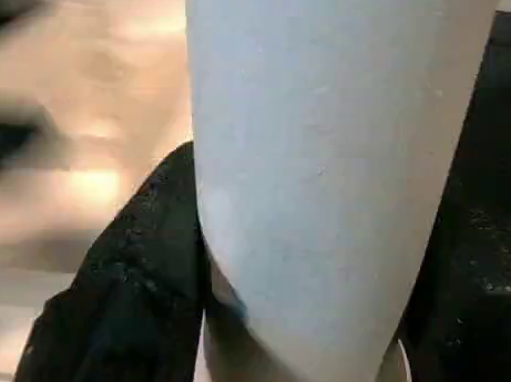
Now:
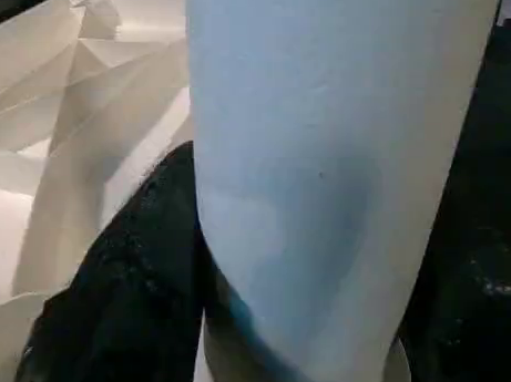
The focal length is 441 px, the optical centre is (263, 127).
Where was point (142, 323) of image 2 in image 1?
on the gripper
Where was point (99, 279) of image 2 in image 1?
on the gripper
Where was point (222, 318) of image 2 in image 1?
on the gripper
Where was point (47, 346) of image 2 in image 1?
on the gripper
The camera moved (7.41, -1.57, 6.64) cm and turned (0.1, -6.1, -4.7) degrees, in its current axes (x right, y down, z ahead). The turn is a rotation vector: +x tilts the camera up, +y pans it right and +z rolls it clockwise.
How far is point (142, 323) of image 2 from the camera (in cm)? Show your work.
Same point in image 1: it moves with the camera, so can't triangulate
Depth by eye ≈ 5.4 cm
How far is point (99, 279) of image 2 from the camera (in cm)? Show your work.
Same point in image 1: it moves with the camera, so can't triangulate
Depth by eye ≈ 5.6 cm
